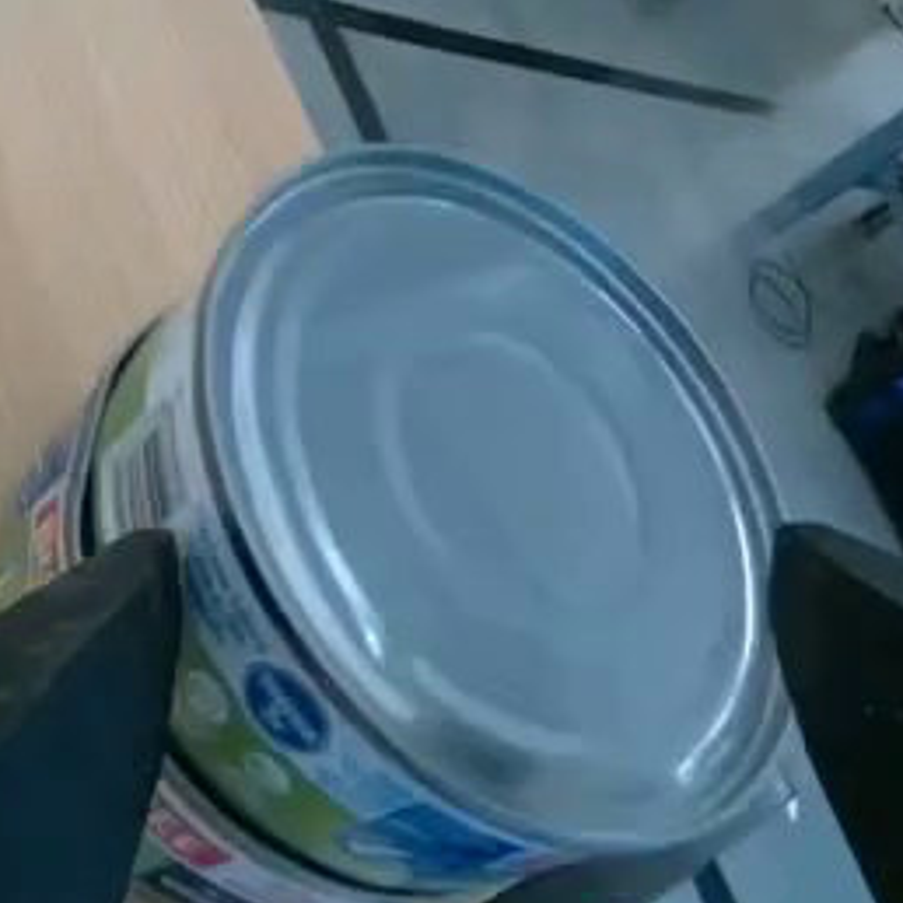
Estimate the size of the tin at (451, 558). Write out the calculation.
Real span ≈ 7.5 cm
Edge pixels: (309, 171), (562, 861)
Span in pixels = √((562 - 309)² + (861 - 171)²) = 735 px
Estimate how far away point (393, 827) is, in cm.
10.6
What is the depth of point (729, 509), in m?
0.136
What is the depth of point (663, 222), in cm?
238.7
